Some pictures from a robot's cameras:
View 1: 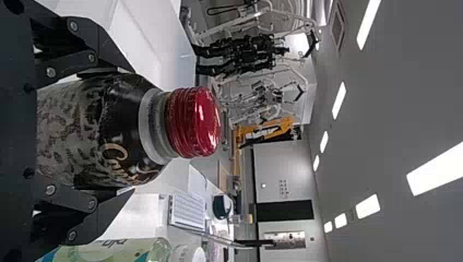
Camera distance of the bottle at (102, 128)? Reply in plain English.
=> About 0.107m.
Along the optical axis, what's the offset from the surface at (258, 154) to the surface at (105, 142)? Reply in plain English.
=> -7.556m.
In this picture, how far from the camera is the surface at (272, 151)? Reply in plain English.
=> Somewhere near 7.668m.
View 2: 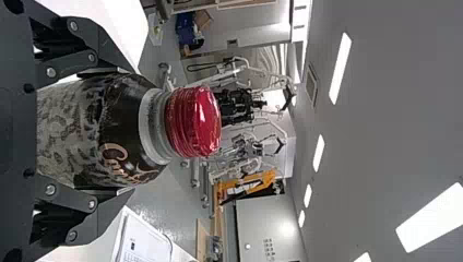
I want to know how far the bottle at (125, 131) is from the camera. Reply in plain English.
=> Approximately 0.123m.
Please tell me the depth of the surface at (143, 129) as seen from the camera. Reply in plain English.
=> 0.124m or so.
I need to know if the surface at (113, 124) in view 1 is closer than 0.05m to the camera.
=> No
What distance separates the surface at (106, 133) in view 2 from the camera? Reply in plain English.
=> Somewhere near 0.124m.
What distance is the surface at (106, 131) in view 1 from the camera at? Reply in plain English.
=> The surface at (106, 131) in view 1 sits about 0.107m away.
